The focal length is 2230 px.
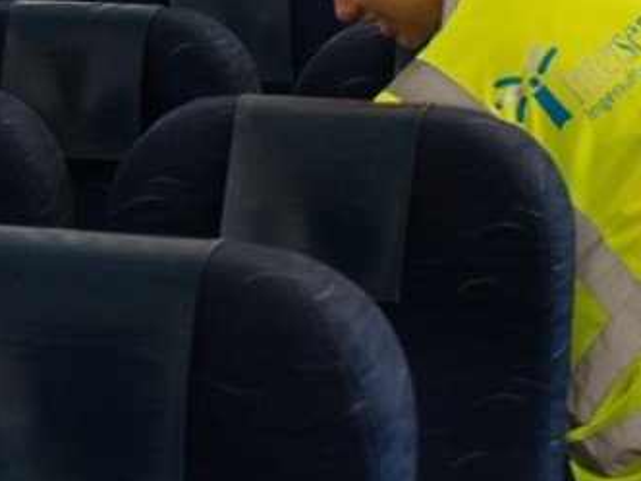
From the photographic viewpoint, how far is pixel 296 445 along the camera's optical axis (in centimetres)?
149

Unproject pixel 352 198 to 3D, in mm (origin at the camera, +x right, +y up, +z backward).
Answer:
(28, 37, -1969)

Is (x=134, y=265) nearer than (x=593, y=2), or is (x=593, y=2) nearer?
(x=134, y=265)

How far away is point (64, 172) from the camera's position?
224 cm

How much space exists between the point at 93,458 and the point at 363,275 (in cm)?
55

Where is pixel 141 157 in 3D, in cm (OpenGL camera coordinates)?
(-16, 7, -200)

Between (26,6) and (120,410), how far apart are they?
1.36m

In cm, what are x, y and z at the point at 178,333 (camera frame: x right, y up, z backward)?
(-9, -6, -148)

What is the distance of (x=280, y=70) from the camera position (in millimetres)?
3955

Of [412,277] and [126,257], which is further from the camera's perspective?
[412,277]

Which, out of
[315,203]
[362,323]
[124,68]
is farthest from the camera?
[124,68]

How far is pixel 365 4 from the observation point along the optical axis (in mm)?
2283

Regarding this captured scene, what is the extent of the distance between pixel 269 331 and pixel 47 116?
142 centimetres

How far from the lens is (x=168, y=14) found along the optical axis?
2846 mm

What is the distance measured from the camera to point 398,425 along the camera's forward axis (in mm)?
1492

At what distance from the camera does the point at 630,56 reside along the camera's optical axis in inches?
79.9

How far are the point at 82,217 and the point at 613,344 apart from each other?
1.00 metres

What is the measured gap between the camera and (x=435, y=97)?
204 cm

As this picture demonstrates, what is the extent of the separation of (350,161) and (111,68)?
2.93 feet

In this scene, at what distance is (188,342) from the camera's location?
4.86ft

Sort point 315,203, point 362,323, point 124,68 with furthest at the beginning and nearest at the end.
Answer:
point 124,68, point 315,203, point 362,323

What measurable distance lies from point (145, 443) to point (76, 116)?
139 centimetres
